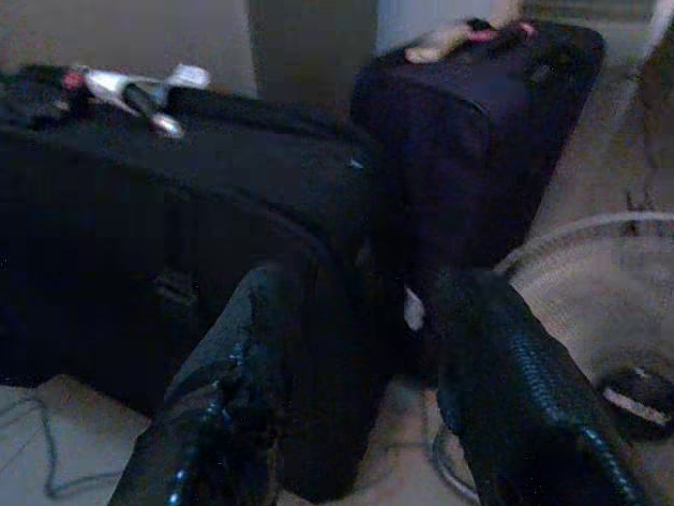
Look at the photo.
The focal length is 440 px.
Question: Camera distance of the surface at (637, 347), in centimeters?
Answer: Close to 46.4 centimeters.

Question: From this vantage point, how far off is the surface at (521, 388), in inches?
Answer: I'd estimate 2.5 inches.

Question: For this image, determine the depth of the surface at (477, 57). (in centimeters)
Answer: I'd say 53.5 centimeters.

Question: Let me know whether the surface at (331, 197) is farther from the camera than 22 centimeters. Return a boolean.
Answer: true

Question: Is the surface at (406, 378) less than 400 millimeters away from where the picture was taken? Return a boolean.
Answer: false

